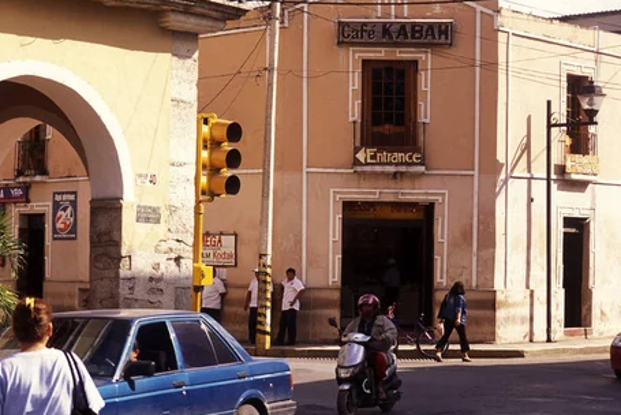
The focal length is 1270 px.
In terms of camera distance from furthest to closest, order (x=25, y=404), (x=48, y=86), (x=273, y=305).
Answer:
(x=273, y=305) > (x=48, y=86) > (x=25, y=404)

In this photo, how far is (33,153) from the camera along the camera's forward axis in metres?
33.6

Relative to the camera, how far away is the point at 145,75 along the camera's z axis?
16.5 meters

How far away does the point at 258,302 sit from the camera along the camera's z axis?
26.4m

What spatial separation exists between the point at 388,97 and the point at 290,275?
5175 millimetres

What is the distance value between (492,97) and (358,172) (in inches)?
145

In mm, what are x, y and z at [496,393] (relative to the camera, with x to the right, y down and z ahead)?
(2676, 2686, 18342)

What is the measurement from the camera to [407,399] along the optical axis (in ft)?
57.5

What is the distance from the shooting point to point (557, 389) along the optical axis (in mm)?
19199

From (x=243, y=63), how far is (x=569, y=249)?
969 centimetres

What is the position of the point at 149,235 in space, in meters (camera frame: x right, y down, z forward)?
(-2.08, 0.36, 16.47)

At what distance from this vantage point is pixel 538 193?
31528 millimetres

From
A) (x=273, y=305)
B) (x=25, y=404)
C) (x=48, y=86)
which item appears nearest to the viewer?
(x=25, y=404)

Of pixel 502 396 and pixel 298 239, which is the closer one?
pixel 502 396

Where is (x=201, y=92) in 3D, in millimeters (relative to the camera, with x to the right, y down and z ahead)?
(-2729, -2883, 31855)

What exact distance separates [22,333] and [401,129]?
24.7 metres

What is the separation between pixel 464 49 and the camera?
30295 millimetres

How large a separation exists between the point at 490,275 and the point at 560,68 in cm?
584

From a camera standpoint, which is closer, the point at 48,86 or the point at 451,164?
the point at 48,86

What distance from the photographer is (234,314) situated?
3056 centimetres

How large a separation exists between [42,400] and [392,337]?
10195 mm

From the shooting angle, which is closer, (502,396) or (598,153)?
(502,396)

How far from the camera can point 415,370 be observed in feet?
73.9
